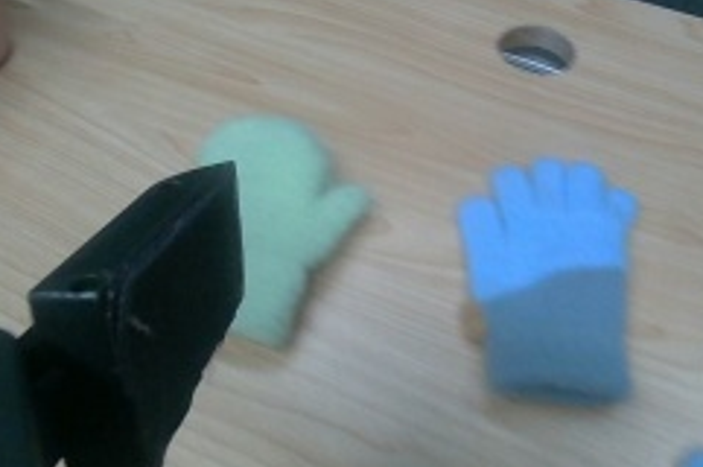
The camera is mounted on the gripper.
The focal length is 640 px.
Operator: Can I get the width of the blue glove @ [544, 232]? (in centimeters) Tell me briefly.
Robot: For the blue glove @ [544, 232], the width is 6.8 cm.
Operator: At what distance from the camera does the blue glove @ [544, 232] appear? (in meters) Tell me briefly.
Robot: The range from the camera to the blue glove @ [544, 232] is 0.301 m.
